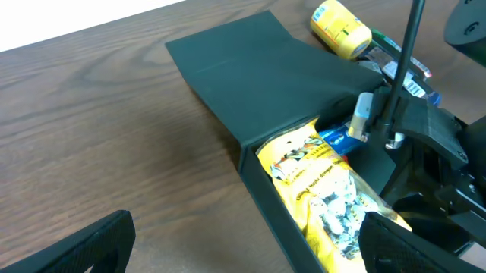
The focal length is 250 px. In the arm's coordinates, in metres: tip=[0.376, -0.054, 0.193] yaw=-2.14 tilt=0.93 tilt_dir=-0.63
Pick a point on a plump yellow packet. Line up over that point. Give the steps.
Plump yellow packet: at (328, 196)
Spot straight below the gripper: (227, 249)
Error right in the picture: about 0.093 m
Error up in the picture: about 0.044 m
Picture right, in the arm's axes = (cos(yaw), sin(yaw)) = (cos(-2.14), sin(-2.14)) = (-0.539, -0.842)
Picture up, in the arm's axes = (-sin(yaw), cos(yaw)) = (0.842, -0.539)
Move = error right * picture right + error up * picture up = 0.093 * (-0.539, -0.842) + 0.044 * (0.842, -0.539) = (-0.013, -0.102) m
Target = tip + move = (0.376, -0.054) + (-0.013, -0.102) = (0.363, -0.156) m
Distance to move = sqrt((-0.013)^2 + (-0.102)^2) = 0.103 m
Lined up to begin with (within 0.02 m)? 0.103 >= 0.02, so no
